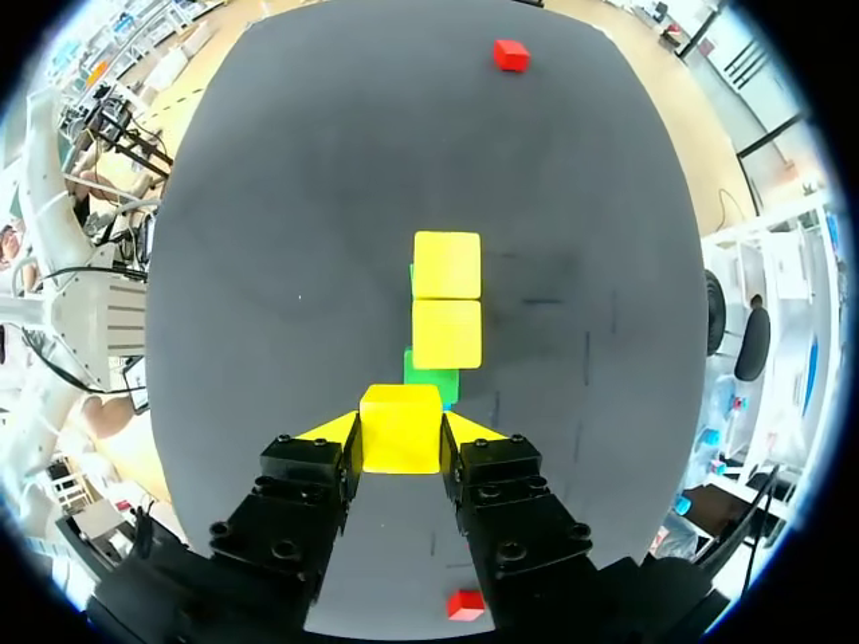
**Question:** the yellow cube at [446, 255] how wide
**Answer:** 29 mm

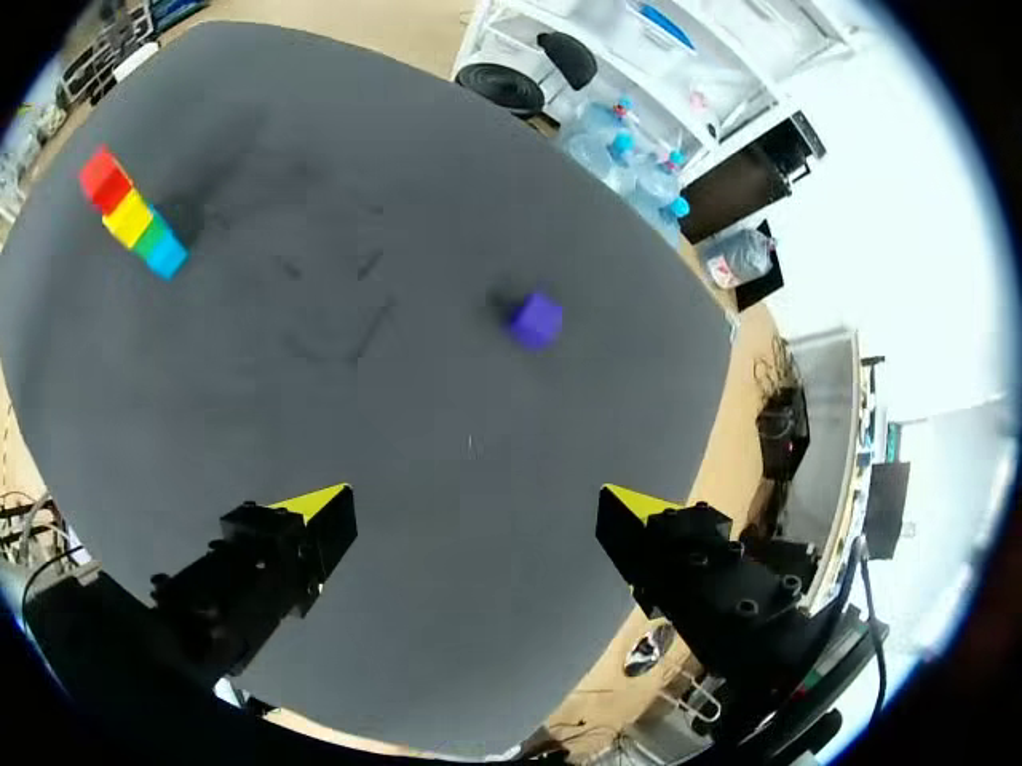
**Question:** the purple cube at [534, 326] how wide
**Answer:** 35 mm

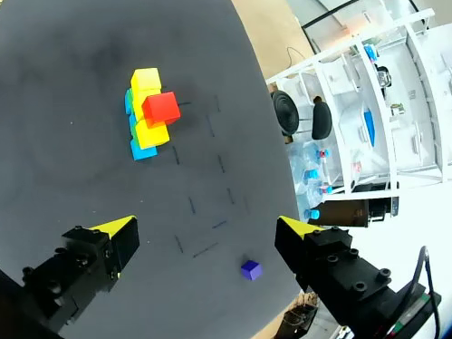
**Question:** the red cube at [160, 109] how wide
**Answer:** 37 mm

